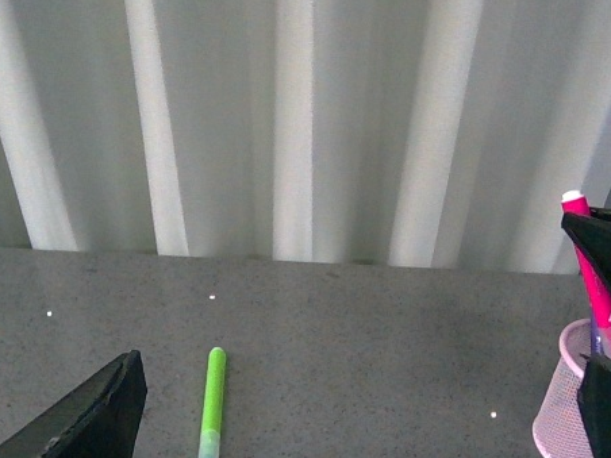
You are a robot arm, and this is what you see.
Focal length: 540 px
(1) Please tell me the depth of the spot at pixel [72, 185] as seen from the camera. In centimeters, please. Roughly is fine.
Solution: about 64cm
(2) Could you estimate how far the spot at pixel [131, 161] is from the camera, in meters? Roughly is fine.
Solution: about 0.66m
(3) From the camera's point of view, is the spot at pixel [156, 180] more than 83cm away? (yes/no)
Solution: no
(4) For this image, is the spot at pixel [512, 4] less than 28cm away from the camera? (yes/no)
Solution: no
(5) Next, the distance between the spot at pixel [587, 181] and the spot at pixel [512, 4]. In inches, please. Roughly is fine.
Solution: about 8in
